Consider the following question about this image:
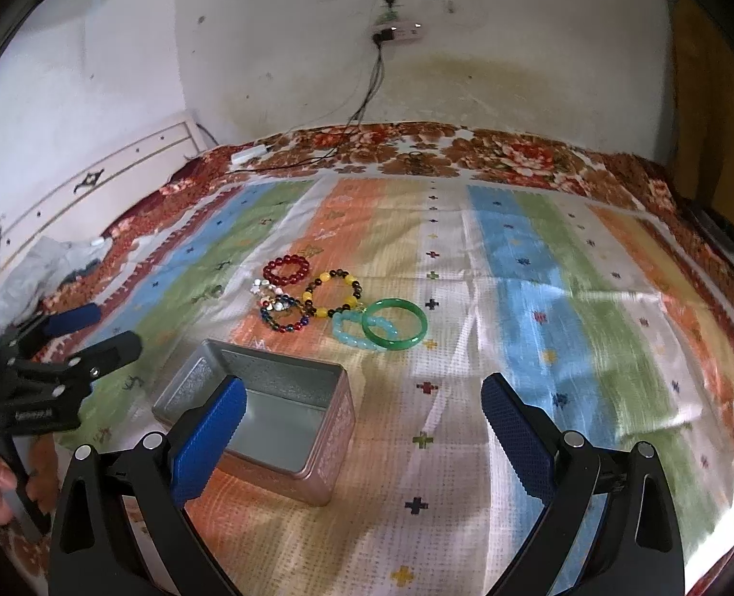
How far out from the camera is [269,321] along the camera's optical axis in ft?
1.14

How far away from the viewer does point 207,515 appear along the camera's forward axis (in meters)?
0.16

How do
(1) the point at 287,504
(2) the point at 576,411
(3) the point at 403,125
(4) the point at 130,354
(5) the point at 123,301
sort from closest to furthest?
(4) the point at 130,354 < (1) the point at 287,504 < (2) the point at 576,411 < (5) the point at 123,301 < (3) the point at 403,125

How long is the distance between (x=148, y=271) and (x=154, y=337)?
234 mm

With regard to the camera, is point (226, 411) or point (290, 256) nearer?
point (226, 411)

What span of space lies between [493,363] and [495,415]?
20.2 centimetres

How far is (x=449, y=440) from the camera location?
21.0 cm

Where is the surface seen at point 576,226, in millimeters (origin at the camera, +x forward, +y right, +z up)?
(501, 447, 153)

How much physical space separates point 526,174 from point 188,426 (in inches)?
36.73

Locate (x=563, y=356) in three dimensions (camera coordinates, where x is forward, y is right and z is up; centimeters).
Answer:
(27.4, 22.1, -6.6)

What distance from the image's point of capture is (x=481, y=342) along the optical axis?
302 millimetres

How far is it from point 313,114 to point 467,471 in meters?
1.19

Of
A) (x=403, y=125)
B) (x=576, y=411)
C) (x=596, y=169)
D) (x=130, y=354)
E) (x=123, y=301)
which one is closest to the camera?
(x=130, y=354)

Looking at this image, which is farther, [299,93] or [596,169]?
[299,93]

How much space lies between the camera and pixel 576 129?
75.2 cm

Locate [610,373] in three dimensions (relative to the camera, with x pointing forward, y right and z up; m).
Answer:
(0.240, 0.276, -0.085)

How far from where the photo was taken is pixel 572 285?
0.35 m

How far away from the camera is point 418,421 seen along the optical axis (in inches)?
9.14

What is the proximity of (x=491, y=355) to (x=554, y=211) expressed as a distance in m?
0.48

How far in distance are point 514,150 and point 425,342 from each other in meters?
0.81

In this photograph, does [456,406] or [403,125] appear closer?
[456,406]

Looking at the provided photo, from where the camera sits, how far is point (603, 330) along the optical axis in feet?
0.95

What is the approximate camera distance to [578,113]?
70.9cm
